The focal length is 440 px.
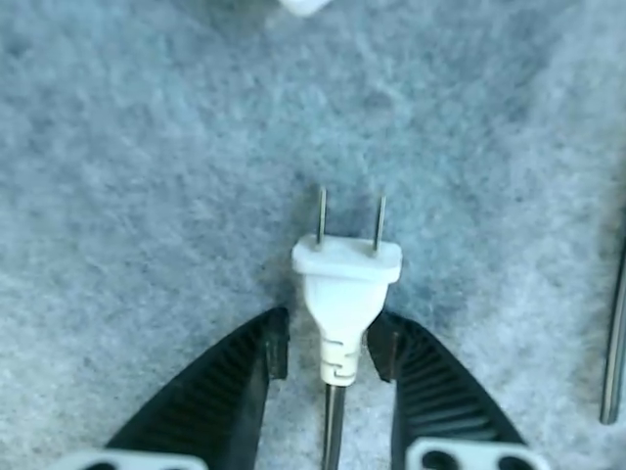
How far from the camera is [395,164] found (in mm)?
113

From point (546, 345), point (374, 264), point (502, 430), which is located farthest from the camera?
point (546, 345)

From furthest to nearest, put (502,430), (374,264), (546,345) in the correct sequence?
(546,345) > (374,264) > (502,430)

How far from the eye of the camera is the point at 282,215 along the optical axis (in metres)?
0.118

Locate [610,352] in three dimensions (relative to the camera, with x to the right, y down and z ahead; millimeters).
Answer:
(86, 35, 132)

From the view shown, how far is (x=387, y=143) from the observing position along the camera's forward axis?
110mm

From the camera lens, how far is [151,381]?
0.138 metres

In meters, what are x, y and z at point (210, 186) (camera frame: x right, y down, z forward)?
(-0.029, -0.013, 0.114)

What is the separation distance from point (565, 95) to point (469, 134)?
0.024 metres

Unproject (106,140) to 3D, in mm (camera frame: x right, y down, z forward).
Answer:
(-54, -23, 109)

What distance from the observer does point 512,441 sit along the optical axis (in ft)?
0.274

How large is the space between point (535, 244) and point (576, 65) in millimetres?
46

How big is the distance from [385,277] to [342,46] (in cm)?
5.6

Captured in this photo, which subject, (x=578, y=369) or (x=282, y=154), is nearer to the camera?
(x=282, y=154)

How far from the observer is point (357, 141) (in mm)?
110

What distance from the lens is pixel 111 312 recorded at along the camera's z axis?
0.421ft

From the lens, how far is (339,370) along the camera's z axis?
12.3cm

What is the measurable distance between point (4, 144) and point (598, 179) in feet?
0.490

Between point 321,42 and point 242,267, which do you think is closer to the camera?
point 321,42

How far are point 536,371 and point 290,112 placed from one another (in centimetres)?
10.8

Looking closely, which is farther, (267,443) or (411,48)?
(267,443)

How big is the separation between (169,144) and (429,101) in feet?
0.212

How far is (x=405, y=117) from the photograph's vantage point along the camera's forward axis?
108 mm
